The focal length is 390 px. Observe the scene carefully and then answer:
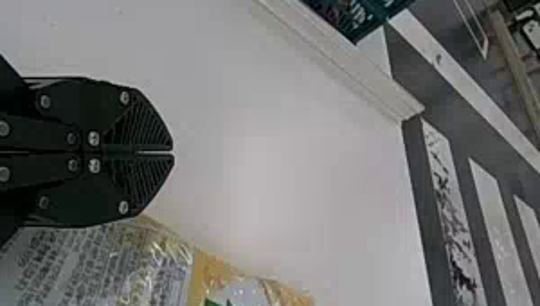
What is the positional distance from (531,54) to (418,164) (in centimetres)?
741.8

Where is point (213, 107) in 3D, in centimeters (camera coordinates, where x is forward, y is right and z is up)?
(33.3, -4.7, 3.9)

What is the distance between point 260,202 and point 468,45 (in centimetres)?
539.6

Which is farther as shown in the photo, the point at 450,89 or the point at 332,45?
the point at 450,89

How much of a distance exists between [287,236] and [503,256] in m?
3.081

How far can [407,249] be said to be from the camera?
45.5cm

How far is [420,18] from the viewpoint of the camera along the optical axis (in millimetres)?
3781

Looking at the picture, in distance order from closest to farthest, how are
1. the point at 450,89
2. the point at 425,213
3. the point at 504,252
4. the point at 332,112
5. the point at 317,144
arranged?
the point at 317,144 → the point at 332,112 → the point at 425,213 → the point at 504,252 → the point at 450,89

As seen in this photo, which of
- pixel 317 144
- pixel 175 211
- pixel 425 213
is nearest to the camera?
pixel 175 211

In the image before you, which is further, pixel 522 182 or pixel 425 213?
pixel 522 182

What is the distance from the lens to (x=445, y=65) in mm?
3732

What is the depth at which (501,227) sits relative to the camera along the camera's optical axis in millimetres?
2999

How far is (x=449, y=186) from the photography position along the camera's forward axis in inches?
102.14

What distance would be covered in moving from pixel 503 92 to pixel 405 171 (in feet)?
18.729

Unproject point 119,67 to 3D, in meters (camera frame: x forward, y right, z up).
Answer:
(0.287, -0.108, 0.062)

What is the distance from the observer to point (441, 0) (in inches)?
188.06

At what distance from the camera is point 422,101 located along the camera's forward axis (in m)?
2.875

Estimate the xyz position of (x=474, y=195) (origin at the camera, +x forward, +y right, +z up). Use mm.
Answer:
(2872, 1552, -322)

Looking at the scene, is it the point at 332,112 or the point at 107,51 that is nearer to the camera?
the point at 107,51

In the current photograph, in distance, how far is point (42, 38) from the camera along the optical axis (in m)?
0.255

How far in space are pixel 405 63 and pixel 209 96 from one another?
9.552 ft

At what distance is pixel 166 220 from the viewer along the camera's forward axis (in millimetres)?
263

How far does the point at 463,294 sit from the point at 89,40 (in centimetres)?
239.0
